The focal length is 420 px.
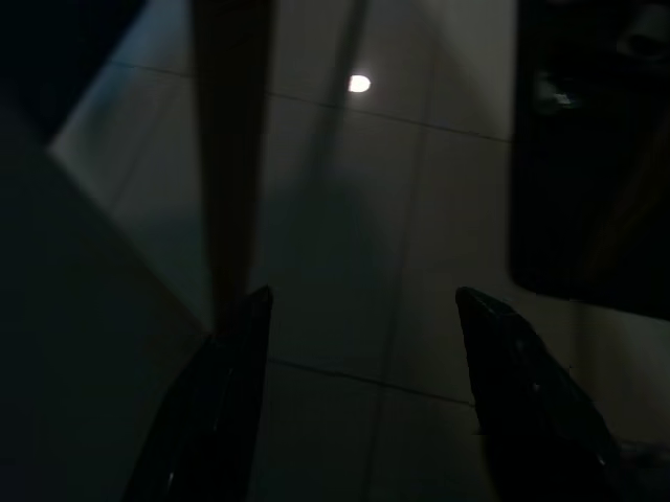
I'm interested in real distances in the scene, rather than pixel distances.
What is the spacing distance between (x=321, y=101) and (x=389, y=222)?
310mm

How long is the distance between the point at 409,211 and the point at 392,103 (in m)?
0.265

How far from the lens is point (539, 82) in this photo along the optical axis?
969 millimetres

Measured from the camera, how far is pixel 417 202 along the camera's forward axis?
829mm

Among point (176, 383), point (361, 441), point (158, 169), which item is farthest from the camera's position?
point (158, 169)

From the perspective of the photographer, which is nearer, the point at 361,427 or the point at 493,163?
the point at 361,427

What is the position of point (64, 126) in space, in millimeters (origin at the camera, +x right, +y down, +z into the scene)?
(-544, -253, 832)

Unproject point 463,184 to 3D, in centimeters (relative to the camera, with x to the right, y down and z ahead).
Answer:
(26.1, -13.7, 85.3)

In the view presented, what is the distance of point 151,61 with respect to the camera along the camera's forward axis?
35.44 inches

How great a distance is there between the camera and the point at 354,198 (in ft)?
2.694

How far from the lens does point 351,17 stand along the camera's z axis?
1.007m

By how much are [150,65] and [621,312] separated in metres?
1.083

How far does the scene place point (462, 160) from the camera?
874 millimetres

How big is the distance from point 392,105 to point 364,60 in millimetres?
138

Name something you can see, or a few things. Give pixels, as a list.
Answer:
- table leg (232, 157)

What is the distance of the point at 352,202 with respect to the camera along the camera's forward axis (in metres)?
0.817

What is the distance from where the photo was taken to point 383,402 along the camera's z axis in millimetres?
661
